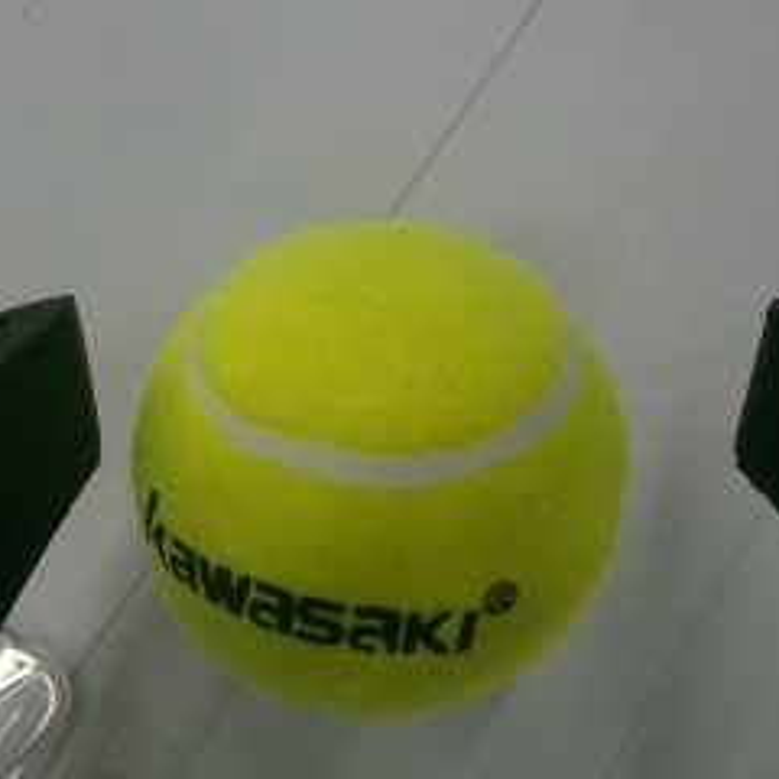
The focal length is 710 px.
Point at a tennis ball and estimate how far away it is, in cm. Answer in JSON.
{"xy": [381, 439], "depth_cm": 7.0}
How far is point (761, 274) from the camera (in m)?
0.14
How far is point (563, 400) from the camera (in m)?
0.08
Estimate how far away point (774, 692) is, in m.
0.13
